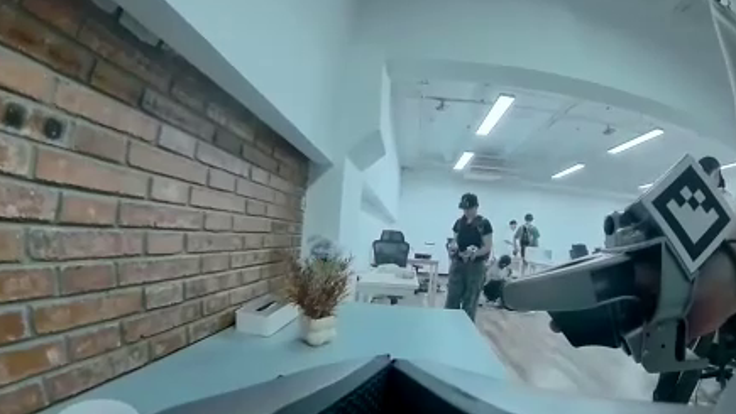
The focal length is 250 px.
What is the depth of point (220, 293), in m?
0.66
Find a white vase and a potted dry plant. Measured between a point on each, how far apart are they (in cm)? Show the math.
White vase: at (317, 332), depth ≈ 65.3 cm
Potted dry plant: at (317, 281), depth ≈ 65.3 cm
Difference in the image plane ≈ 14.2 cm
Depth difference = 65.3 − 65.3 = 0.0 cm
Straight-line distance = √(difference in the image plane² + depth difference²) = √(14.2² + 0.0²) = 14.2 cm
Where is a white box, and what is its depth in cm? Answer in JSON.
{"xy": [264, 316], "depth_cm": 67.9}
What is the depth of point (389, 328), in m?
0.86
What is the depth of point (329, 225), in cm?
122.9
